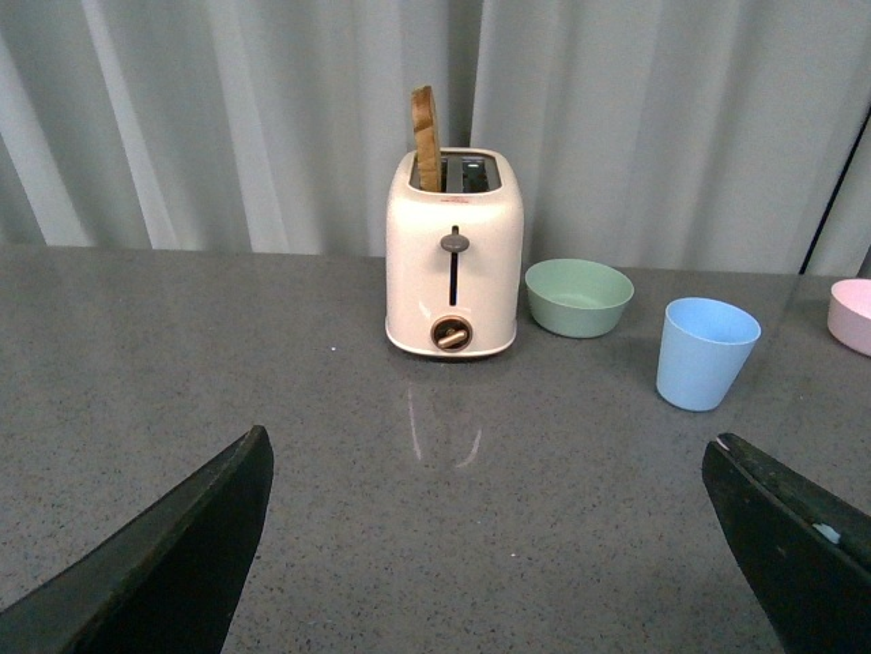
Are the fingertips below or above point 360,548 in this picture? above
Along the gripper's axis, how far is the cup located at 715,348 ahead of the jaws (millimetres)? 305 millimetres
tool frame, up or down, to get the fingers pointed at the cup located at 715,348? down
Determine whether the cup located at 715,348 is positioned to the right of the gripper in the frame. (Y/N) Y
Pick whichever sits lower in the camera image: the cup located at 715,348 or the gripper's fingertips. the gripper's fingertips
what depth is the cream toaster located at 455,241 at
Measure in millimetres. 452 millimetres
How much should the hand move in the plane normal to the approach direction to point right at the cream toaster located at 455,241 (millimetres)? right by 9 millimetres; down by 90 millimetres
